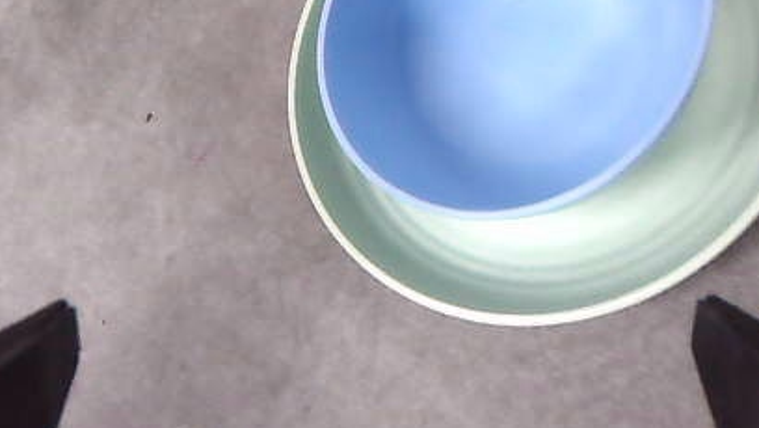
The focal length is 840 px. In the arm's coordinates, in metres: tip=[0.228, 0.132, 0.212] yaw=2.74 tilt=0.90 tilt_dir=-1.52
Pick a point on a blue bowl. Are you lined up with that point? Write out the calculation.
Blue bowl: at (516, 13)
Going straight down, the gripper lands at: (665, 419)
Offset right in the picture: about -0.036 m
Offset up in the picture: about 0.154 m
Picture right, in the arm's axes = (cos(yaw), sin(yaw)) = (cos(2.74), sin(2.74)) = (-0.920, 0.391)
Picture up, in the arm's axes = (-sin(yaw), cos(yaw)) = (-0.391, -0.920)
Move = offset right * picture right + offset up * picture up = -0.036 * (-0.920, 0.391) + 0.154 * (-0.391, -0.920) = (-0.027, -0.156) m
Target = tip + move = (0.228, 0.132) + (-0.027, -0.156) = (0.201, -0.024) m
Distance to move = sqrt((-0.027)^2 + (-0.156)^2) = 0.158 m
Lined up (within 0.02 m)? 0.158 >= 0.02, so no
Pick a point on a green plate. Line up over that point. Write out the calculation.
Green plate: at (590, 257)
Going straight down, the gripper lands at: (665, 419)
Offset right in the picture: about -0.017 m
Offset up in the picture: about 0.053 m
Picture right, in the arm's axes = (cos(yaw), sin(yaw)) = (cos(2.74), sin(2.74)) = (-0.920, 0.391)
Picture up, in the arm's axes = (-sin(yaw), cos(yaw)) = (-0.391, -0.920)
Move = offset right * picture right + offset up * picture up = -0.017 * (-0.920, 0.391) + 0.053 * (-0.391, -0.920) = (-0.005, -0.055) m
Target = tip + move = (0.228, 0.132) + (-0.005, -0.055) = (0.223, 0.077) m
Distance to move = sqrt((-0.005)^2 + (-0.055)^2) = 0.055 m
Lined up before the move (within 0.02 m)? 0.055 >= 0.02, so no
